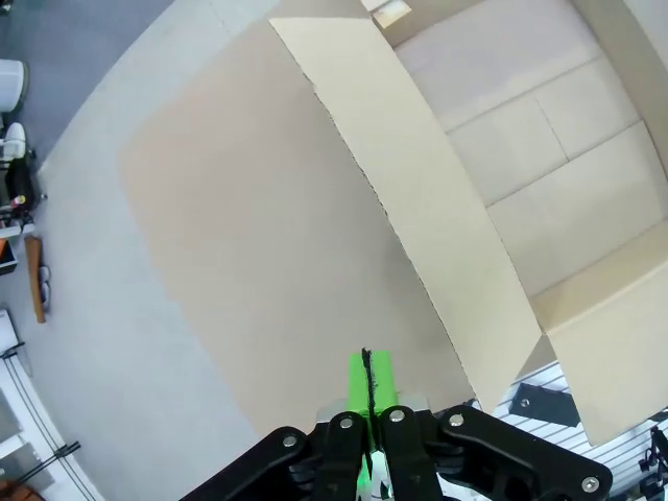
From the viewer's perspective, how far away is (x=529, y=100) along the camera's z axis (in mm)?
370

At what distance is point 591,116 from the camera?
1.142ft

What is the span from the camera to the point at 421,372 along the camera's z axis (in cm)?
48.1

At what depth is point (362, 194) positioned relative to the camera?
45.8cm

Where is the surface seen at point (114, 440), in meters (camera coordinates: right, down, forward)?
(-1.598, 1.369, 2.230)

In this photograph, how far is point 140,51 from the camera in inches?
60.59

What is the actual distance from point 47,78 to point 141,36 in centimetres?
98.4

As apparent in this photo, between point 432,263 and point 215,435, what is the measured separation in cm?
194.8

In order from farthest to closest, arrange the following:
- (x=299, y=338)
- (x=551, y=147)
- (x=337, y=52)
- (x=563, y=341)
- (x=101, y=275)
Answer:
(x=101, y=275)
(x=299, y=338)
(x=551, y=147)
(x=563, y=341)
(x=337, y=52)

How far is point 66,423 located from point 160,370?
5.758 ft

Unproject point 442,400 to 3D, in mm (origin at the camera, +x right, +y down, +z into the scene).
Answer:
(152, 199, 479)

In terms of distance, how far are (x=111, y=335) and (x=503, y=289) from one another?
222.2 centimetres

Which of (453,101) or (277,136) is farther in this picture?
(277,136)

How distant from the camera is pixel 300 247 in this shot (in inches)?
19.66

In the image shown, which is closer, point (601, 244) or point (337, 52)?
point (337, 52)

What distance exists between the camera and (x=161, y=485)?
2.161 meters

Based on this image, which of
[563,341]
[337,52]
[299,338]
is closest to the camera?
[337,52]

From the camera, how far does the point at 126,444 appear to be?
7.122 ft

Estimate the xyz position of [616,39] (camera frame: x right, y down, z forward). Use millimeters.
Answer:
(327, -248, 290)

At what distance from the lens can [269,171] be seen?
19.30 inches

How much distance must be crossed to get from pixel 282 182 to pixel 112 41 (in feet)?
6.288

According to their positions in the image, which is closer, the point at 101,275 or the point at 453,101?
the point at 453,101

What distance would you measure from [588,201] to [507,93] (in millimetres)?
158
